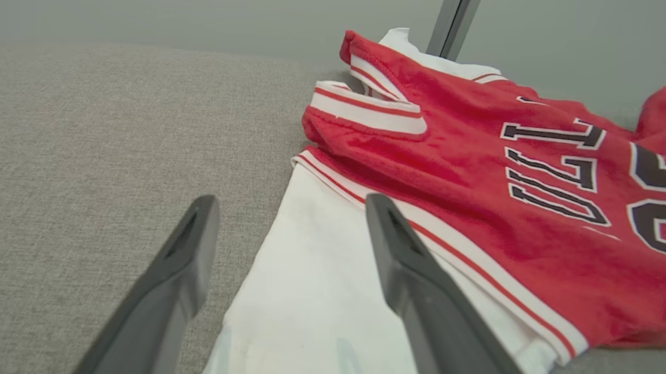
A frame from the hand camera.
Input: Of the surface at column 508, row 35 and the surface at column 87, row 171, which has the smaller depth?
Output: The surface at column 87, row 171, it seems.
Input: Estimate, in the real 3D scene, the distance from the surface at column 508, row 35 to the surface at column 563, row 232.
Output: Approximately 62.3 centimeters.
Input: distance camera the surface at column 308, row 56
Output: About 66.4 centimeters.
Input: Depth to the surface at column 200, row 60, please.
Output: The depth is 33.9 centimeters.
Input: Is the surface at column 227, row 163 nearer to the point the photo was taken from than the surface at column 563, row 232? Reply YES or NO.
Output: NO.
Input: Along the viewing direction, how far away is the surface at column 462, row 41?
Output: I'd say 69.2 centimeters.
